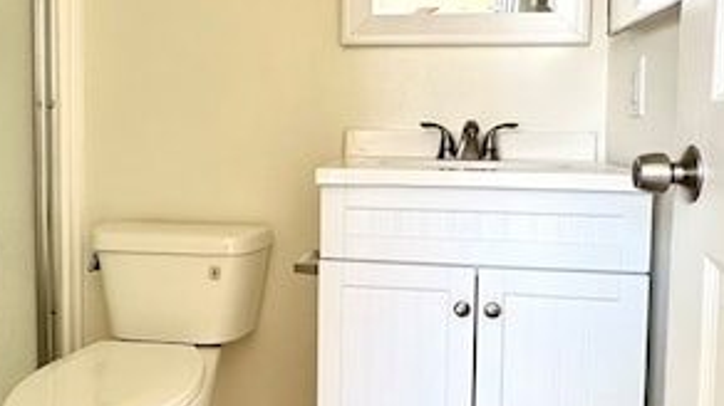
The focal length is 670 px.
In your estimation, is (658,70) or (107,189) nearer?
(658,70)

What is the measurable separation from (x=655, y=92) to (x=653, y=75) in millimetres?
37

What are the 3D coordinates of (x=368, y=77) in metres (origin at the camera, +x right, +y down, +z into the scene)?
(0.01, -0.32, 1.67)

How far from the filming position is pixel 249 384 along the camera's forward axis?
5.92 feet

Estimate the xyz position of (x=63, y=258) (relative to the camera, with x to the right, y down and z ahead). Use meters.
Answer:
(-0.80, 0.15, 1.76)

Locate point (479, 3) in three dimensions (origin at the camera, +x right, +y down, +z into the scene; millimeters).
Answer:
(282, -489, 1623)

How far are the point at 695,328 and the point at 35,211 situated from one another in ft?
5.17

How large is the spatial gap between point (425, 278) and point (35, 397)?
74 cm

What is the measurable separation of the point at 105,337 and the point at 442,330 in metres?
1.01

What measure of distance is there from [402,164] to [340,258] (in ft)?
1.12

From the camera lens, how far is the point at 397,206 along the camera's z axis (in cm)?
124

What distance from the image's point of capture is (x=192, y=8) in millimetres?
1688

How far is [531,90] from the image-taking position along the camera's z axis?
1.64 m

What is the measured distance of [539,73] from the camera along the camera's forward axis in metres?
1.63

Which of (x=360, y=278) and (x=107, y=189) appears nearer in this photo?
(x=360, y=278)

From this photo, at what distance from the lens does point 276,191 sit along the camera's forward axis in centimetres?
172

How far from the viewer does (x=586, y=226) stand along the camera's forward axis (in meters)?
1.21

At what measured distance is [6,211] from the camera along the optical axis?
5.28 feet

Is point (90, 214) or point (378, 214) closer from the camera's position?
point (378, 214)

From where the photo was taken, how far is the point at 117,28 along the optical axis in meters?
1.71

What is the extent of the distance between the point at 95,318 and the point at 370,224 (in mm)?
964
